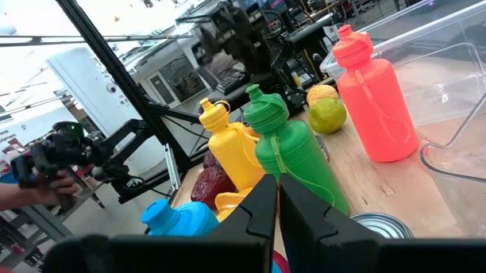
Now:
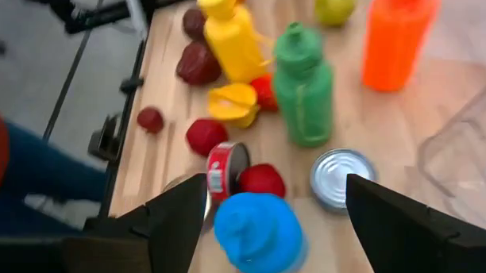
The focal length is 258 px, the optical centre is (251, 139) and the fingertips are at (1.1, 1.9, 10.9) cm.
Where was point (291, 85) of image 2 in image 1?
[268, 144]
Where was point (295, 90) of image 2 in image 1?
[271, 146]
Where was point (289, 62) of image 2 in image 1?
[253, 114]
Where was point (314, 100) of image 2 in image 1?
[294, 152]
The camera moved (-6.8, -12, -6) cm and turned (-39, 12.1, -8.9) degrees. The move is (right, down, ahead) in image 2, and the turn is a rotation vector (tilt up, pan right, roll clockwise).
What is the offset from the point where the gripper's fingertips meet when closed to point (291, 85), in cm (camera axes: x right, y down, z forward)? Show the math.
Same point in image 1: (268, 144)
Lens distortion: small
With the camera's turn undone = (268, 144) rotated by (39, -12.1, 8.9) degrees = (224, -64)
Parallax in y = -64 - 85 = -149 px
Pixels from centre = -64 - 139 = -203 px
Depth = (focal length * move down - pixels from centre * move ahead) / parallax = (258 * (-12) - (-203) * (-6)) / (-149) = (-3096 - 1218) / (-149) = -4314 / (-149) = 29.0 cm
Right of the camera = (x - centre x) * depth / focal length = (291 - 251) * 29.0 / 258 = 4.5 cm
Down from the camera = (y - centre y) * depth / focal length = (85 - 139) * 29.0 / 258 = -6.1 cm
Offset = (right, down, depth) - fingertips = (4.5, -6.1, 29.0) - (1.1, 1.9, 10.9) = (3.4, -8.0, 18.1) cm
Would the fingertips close on that exact spot? no
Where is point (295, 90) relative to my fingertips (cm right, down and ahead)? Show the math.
Same point in image 1: (271, 146)
Lens distortion: small
With the camera's turn undone = (271, 146) rotated by (39, -12.1, 8.9) degrees = (227, -60)
Parallax in y = -60 - 90 = -150 px
Pixels from centre = -60 - 139 = -199 px
Depth = (focal length * move down - pixels from centre * move ahead) / parallax = (258 * (-12) - (-199) * (-6)) / (-150) = (-3096 - 1194) / (-150) = -4290 / (-150) = 28.6 cm
Right of the camera = (x - centre x) * depth / focal length = (295 - 251) * 28.6 / 258 = 4.9 cm
Down from the camera = (y - centre y) * depth / focal length = (90 - 139) * 28.6 / 258 = -5.4 cm
Offset = (right, down, depth) - fingertips = (4.9, -5.4, 28.6) - (1.1, 1.9, 10.9) = (3.8, -7.3, 17.7) cm
Would the fingertips close on that exact spot? no
